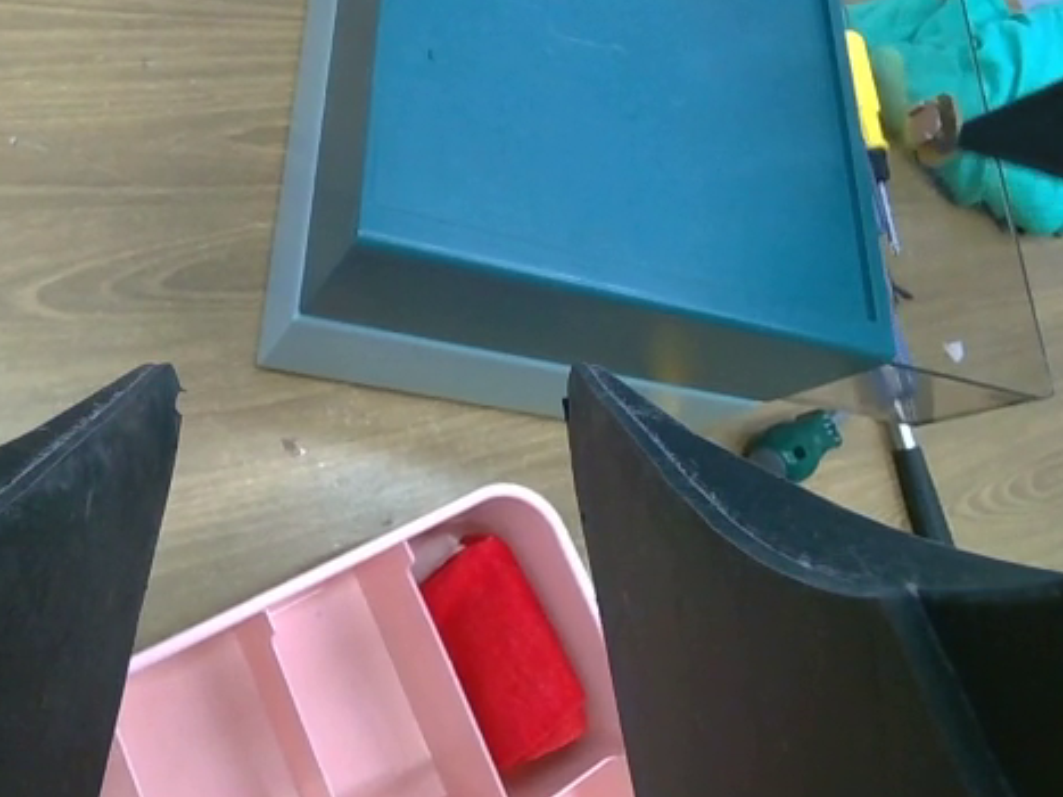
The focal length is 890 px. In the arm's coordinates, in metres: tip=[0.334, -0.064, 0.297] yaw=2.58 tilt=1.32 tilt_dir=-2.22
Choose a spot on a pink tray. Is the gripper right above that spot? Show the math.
Pink tray: at (233, 709)
Going straight down, the gripper lands at: (171, 564)
Error right in the picture ≈ 0.031 m
Error up in the picture ≈ -0.057 m
Picture right, in the arm's axes = (cos(yaw), sin(yaw)) = (cos(2.58), sin(2.58)) = (-0.846, 0.533)
Picture up, in the arm's axes = (-sin(yaw), cos(yaw)) = (-0.533, -0.846)
Move = error right × picture right + error up × picture up = 0.031 × (-0.846, 0.533) + (-0.057) × (-0.533, -0.846) = (0.004, 0.065) m
Target = tip + move = (0.334, -0.064) + (0.004, 0.065) = (0.338, 0.001) m
Length of the move = √(0.004² + 0.065²) = 0.065 m
Lined up (within 0.02 m)? 0.065 ≥ 0.02, so no
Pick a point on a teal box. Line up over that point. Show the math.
Teal box: at (577, 146)
Going straight down, the gripper lands at: (171, 564)
Error right in the picture ≈ 0.117 m
Error up in the picture ≈ 0.140 m
Picture right, in the arm's axes = (cos(yaw), sin(yaw)) = (cos(2.58), sin(2.58)) = (-0.846, 0.533)
Picture up, in the arm's axes = (-sin(yaw), cos(yaw)) = (-0.533, -0.846)
Move = error right × picture right + error up × picture up = 0.117 × (-0.846, 0.533) + 0.140 × (-0.533, -0.846) = (-0.174, -0.056) m
Target = tip + move = (0.334, -0.064) + (-0.174, -0.056) = (0.160, -0.120) m
Length of the move = √((-0.174)² + (-0.056)²) = 0.183 m
Lined up already (within 0.02 m)? 0.183 ≥ 0.02, so no
